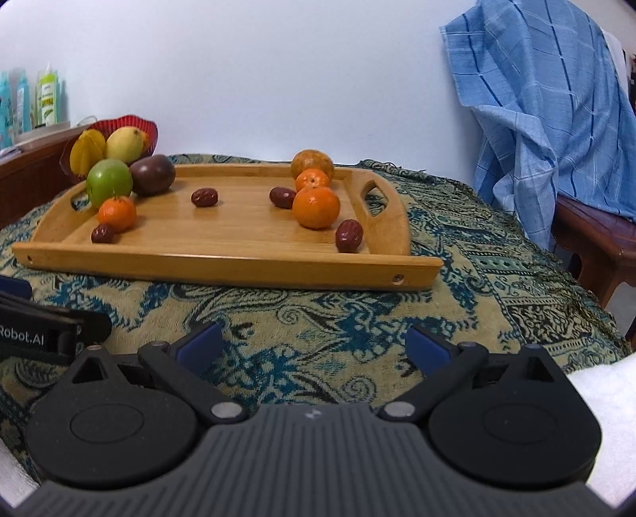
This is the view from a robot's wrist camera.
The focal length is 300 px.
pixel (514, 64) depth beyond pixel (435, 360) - 34.2 cm
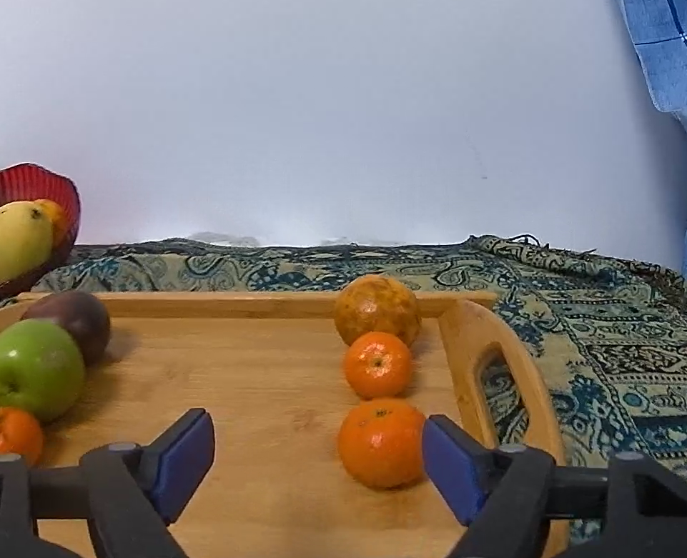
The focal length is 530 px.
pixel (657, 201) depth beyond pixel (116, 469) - 54.0 cm
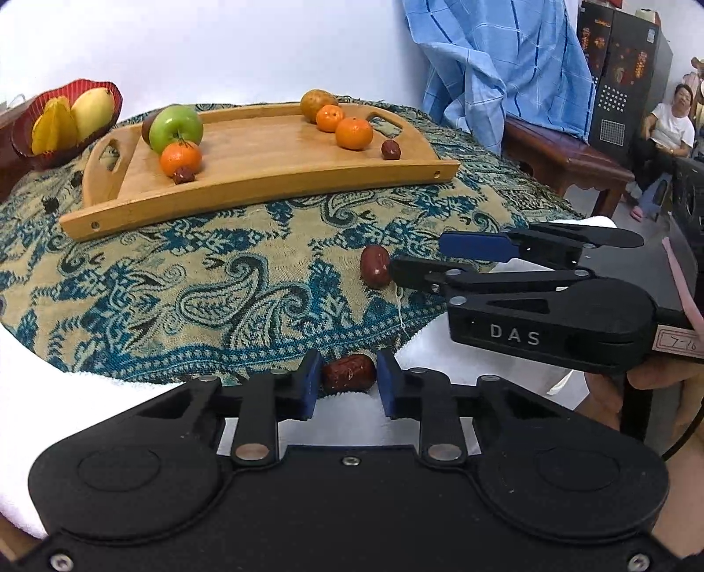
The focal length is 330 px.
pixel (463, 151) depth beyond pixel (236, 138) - 10.8 cm
